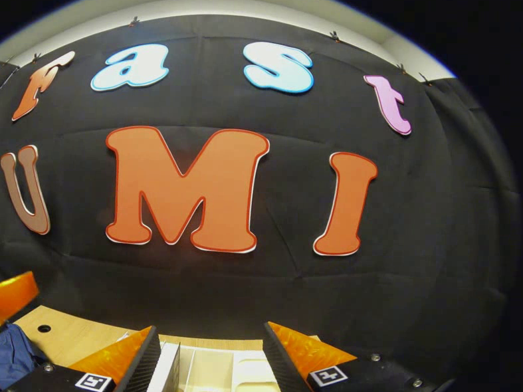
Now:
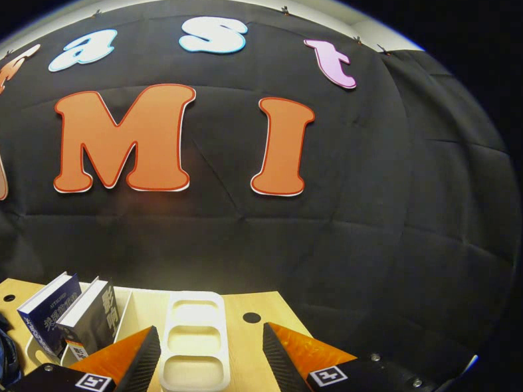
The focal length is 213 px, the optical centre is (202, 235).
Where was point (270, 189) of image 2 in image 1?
[330, 249]
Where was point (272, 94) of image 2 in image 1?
[342, 148]
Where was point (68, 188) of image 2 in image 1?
[123, 238]
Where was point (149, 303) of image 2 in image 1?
[213, 360]
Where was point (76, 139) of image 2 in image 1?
[133, 184]
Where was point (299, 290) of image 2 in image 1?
[337, 334]
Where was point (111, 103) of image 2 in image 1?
[174, 145]
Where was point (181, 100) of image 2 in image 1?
[254, 152]
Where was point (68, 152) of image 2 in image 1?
[123, 198]
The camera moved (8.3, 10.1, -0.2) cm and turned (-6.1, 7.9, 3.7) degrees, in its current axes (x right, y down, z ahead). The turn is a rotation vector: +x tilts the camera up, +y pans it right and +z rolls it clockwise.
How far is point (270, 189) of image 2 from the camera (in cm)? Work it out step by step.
In image 1: (330, 249)
Lens distortion: too large to triangulate
Estimated depth ~ 50.9 cm
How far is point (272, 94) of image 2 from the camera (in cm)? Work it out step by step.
In image 1: (342, 148)
Lens distortion: too large to triangulate
Estimated depth ~ 39.8 cm
